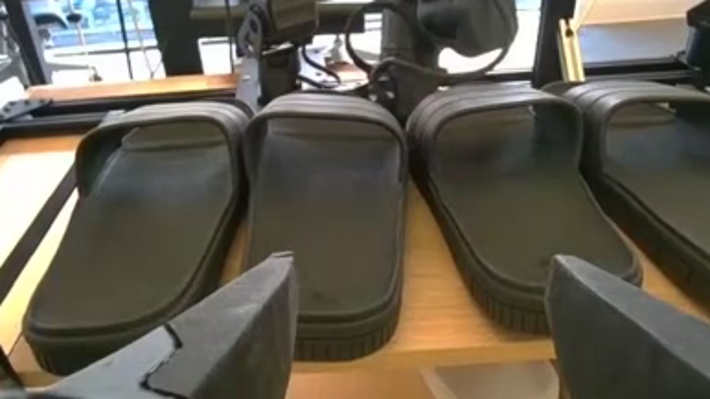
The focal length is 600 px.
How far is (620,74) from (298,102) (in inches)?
25.86

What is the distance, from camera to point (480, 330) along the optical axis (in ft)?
0.911

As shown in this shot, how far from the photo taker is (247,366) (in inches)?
3.15

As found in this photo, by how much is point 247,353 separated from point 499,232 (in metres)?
0.229

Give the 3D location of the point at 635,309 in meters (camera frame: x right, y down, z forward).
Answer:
(0.038, 0.015, 0.081)

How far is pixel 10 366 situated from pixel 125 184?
11.4cm

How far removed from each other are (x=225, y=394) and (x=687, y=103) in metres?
0.337

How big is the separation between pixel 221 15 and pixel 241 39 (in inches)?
11.56

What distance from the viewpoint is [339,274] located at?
0.889ft

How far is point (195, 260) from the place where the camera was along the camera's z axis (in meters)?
0.282

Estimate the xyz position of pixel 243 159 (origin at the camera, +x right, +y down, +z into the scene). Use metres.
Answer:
(-0.064, -0.023, 0.341)

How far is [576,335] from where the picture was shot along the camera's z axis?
0.300ft

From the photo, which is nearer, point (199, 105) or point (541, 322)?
point (541, 322)

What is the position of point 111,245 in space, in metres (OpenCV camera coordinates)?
(-0.120, 0.022, 0.293)

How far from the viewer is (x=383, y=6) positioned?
0.574 meters

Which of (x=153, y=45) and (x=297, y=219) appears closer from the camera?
(x=297, y=219)

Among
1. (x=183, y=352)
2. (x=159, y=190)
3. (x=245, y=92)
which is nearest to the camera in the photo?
(x=183, y=352)

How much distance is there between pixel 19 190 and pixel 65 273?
18.43 inches

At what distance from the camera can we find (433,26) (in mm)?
530

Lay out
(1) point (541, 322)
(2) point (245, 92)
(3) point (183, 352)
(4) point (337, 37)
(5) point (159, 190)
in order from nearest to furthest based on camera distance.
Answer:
(3) point (183, 352)
(1) point (541, 322)
(5) point (159, 190)
(2) point (245, 92)
(4) point (337, 37)

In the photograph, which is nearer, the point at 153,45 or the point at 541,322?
the point at 541,322

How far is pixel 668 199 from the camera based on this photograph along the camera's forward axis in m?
0.302

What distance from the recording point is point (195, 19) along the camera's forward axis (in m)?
1.030
